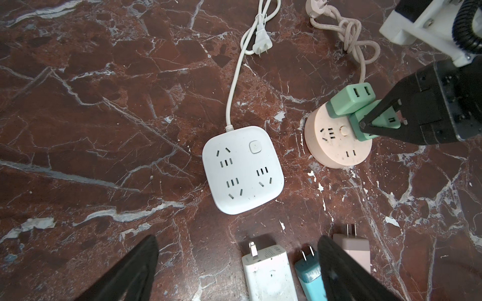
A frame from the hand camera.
<question>To land on the white plug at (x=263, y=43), should the white square socket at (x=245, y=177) move up or down on screen?</question>
<answer>up</answer>
<question>In the photo, do the fingertips sit to the right or to the left of the white plug?</question>
<answer>left</answer>
